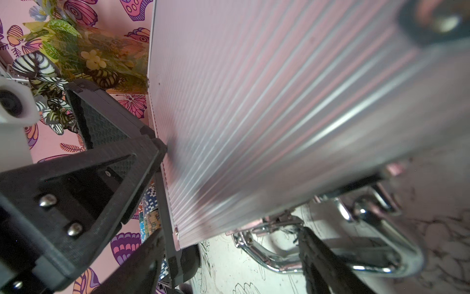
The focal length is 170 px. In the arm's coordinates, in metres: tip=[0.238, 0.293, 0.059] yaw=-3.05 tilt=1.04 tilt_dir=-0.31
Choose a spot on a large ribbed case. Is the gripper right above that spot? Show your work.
Large ribbed case: pixel (250, 133)
Where the gripper would land: (289, 213)
Offset right in the picture ≈ 0.023 m (as if seen from straight overhead; perspective puts the point's pixel left of the landing spot)
Offset up in the picture ≈ 0.058 m
Picture right, in the arm's axes = (cos(yaw), sin(yaw)) = (cos(-3.05), sin(-3.05)) = (-0.996, -0.091)
Picture up, in the arm's axes = (-sin(yaw), cos(yaw)) = (0.091, -0.996)
Move = offset right × picture right + offset up × picture up = 0.023 × (-0.996, -0.091) + 0.058 × (0.091, -0.996) = (-0.018, -0.060) m
New position = tip + move = (0.238, 0.293) + (-0.018, -0.060) = (0.220, 0.233) m
Length of the move = √((-0.018)² + (-0.060)²) = 0.063 m
Lined up (within 0.02 m)? 0.063 ≥ 0.02, so no
